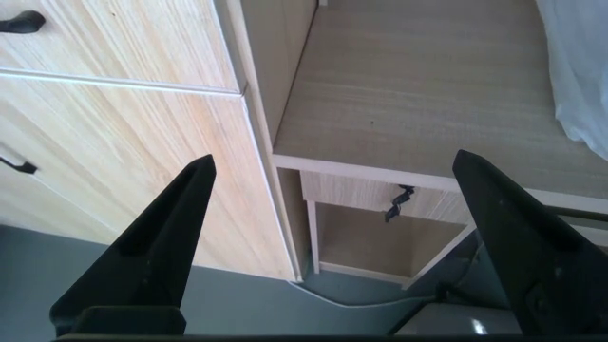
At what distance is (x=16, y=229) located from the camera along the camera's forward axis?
3.856ft

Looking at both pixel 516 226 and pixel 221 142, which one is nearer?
pixel 516 226

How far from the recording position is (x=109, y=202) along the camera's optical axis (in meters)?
0.59

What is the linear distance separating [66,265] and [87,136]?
100.8 cm

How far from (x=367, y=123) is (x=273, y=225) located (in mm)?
267

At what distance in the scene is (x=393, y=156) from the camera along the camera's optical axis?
0.38 meters

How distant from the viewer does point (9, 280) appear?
3.546ft

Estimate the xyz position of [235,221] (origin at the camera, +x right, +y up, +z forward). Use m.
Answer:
(-0.129, -0.083, 0.573)

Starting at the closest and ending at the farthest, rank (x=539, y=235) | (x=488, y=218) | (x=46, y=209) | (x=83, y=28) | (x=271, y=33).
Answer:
(x=539, y=235), (x=488, y=218), (x=83, y=28), (x=271, y=33), (x=46, y=209)

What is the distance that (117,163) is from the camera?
44.4cm

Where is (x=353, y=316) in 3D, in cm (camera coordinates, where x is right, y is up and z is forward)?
(15.4, -43.6, 96.0)

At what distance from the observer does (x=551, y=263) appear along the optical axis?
0.08 m

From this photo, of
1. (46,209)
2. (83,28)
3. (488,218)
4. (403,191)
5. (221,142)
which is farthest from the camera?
(46,209)

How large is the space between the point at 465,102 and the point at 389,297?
2.442ft

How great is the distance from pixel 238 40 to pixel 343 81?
22.8 centimetres

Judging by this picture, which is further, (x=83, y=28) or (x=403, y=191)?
(x=403, y=191)

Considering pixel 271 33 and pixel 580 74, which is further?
pixel 580 74

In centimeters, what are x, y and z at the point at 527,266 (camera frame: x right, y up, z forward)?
(6.3, -2.5, 8.6)

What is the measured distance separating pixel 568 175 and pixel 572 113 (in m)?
0.08

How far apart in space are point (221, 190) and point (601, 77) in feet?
1.59

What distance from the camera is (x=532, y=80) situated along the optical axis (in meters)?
0.44

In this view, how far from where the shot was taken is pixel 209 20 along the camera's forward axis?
22.8cm

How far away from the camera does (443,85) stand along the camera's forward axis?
17.41 inches
